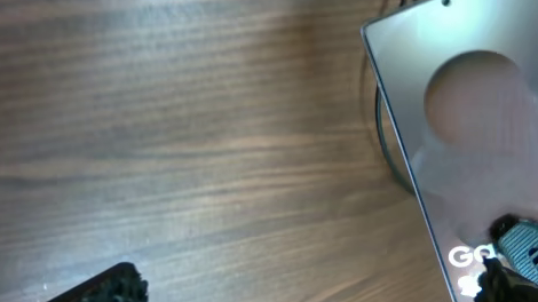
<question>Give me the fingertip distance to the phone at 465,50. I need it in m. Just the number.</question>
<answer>0.125</answer>
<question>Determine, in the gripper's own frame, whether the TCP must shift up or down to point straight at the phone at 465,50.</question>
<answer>up</answer>
